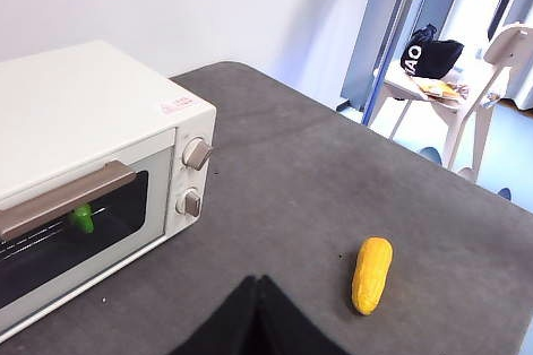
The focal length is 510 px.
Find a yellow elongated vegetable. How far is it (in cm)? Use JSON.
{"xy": [377, 251], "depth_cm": 70.0}
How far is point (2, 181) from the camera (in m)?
0.42
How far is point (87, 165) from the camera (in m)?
0.47
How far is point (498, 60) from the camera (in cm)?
186.4
